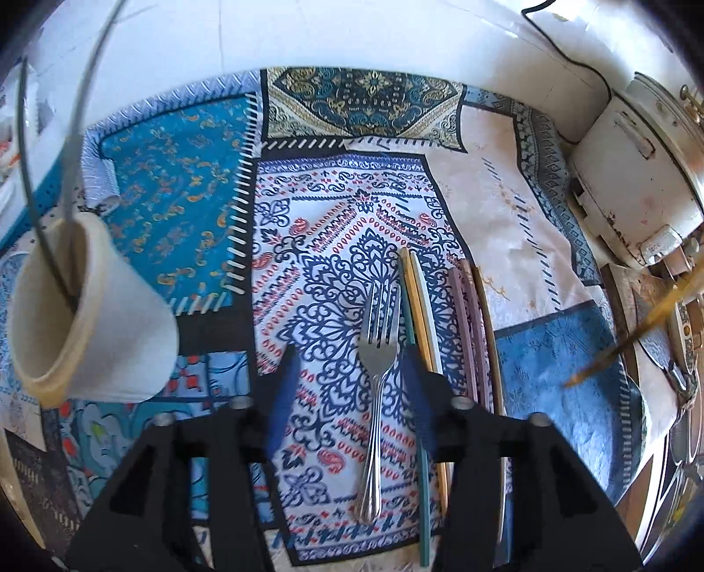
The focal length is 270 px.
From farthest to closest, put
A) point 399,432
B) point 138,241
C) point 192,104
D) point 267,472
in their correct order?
point 192,104 → point 138,241 → point 399,432 → point 267,472

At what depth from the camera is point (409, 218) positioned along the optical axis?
22.4cm

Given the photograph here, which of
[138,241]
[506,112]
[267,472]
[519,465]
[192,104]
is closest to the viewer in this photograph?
[519,465]

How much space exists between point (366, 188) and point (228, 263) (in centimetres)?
13.3

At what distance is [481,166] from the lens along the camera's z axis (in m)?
0.285

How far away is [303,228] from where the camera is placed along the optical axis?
20.3cm

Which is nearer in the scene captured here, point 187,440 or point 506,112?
point 187,440

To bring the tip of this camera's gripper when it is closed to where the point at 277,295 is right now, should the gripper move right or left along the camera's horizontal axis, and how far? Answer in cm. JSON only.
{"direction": "left", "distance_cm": 5.0}

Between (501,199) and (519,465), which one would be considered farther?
(501,199)

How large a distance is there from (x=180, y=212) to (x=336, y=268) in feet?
0.474

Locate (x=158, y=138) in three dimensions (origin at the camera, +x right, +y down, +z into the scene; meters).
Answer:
(-0.233, -0.174, 0.227)

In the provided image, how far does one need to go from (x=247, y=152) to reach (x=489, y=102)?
318 millimetres

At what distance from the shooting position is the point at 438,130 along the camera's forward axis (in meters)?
0.296

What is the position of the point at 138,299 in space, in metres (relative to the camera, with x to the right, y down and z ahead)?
(-0.111, 0.008, 0.108)

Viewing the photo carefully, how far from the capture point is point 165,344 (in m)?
0.132

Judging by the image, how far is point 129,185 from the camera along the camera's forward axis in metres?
0.195

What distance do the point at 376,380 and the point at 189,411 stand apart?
12.2cm

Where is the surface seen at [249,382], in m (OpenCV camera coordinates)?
(-0.063, 0.061, 0.150)

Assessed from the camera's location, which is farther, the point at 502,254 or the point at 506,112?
the point at 506,112

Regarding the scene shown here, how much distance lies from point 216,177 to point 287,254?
0.372ft

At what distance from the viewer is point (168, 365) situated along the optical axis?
135 mm

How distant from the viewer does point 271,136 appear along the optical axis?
0.808ft

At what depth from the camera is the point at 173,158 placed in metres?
0.217

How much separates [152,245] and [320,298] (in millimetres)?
148

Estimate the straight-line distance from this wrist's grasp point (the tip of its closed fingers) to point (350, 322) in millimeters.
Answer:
47

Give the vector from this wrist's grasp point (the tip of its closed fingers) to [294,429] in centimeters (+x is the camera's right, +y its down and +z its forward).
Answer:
(-3.5, 5.3, 1.3)

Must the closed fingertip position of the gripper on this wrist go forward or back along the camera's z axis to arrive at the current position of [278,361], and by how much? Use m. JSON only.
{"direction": "forward", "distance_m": 0.028}
